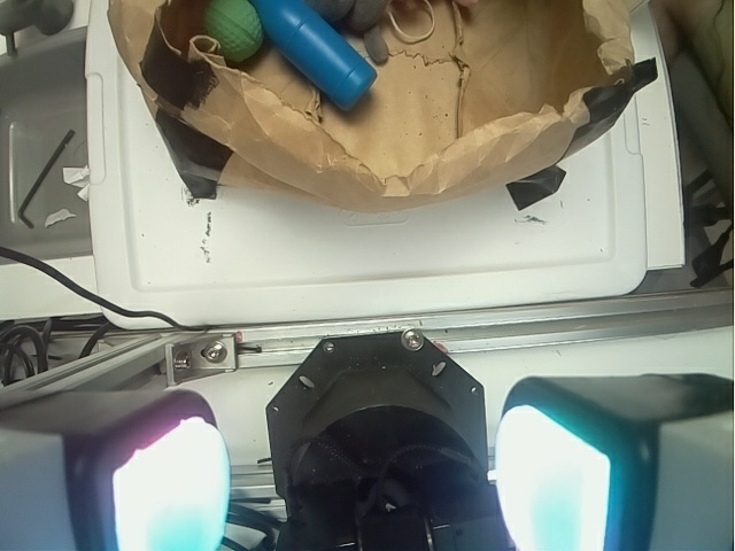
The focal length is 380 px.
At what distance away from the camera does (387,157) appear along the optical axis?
28.2 centimetres

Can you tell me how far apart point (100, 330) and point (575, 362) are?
0.395 m

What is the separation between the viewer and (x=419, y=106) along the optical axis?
0.921ft

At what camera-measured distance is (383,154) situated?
0.927 ft

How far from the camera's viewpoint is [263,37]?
0.880 feet

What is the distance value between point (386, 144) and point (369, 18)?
0.089 metres

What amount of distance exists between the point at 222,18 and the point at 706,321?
455 mm

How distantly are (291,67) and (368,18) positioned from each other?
0.215 ft

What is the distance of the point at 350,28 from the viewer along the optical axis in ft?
0.902

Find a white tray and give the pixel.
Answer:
[379,246]

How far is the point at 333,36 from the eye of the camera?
9.81 inches

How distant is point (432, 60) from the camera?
10.90 inches

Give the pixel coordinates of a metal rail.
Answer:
[551, 328]

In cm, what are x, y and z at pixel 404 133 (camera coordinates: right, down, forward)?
(4.2, -11.1, 28.2)

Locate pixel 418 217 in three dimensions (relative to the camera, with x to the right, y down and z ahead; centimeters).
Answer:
(5.4, -5.0, 29.6)

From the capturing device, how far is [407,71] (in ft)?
0.916
